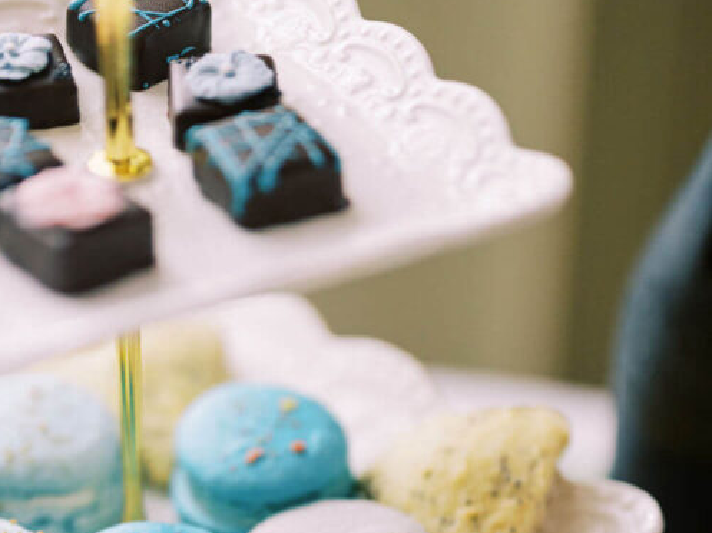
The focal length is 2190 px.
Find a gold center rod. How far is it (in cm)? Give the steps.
Position in the image: (132, 424)
Opposite edges: (132, 331), (133, 517)
Apparent size = √((133 - 132)² + (517 - 331)²) = 186 px
True size ≈ 4.5 cm
Distance from the camera = focal length × true size / apparent size = 2190 × 4.5 / 186 = 53.0 cm
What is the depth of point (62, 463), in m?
0.535
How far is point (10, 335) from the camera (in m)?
0.425
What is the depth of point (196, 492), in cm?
54.7
